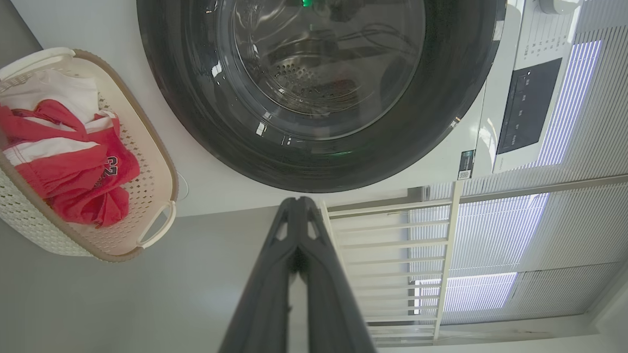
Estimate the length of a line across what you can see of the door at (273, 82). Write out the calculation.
Physical size: about 45.3 cm
Opposite edges: (157, 82), (484, 82)
Size in pixels = 484 - 157 = 327 px
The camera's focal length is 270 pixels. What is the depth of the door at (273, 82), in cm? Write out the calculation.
Distance = focal length * physical size / size in pixels = 270 * 45.3 / 327 = 37.4 cm
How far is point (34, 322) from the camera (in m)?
0.346
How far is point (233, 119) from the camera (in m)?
0.420
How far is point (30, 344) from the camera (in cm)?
33.5
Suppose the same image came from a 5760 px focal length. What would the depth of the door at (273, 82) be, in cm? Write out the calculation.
Distance = focal length * physical size / size in pixels = 5760 * 45.3 / 327 = 797.9 cm
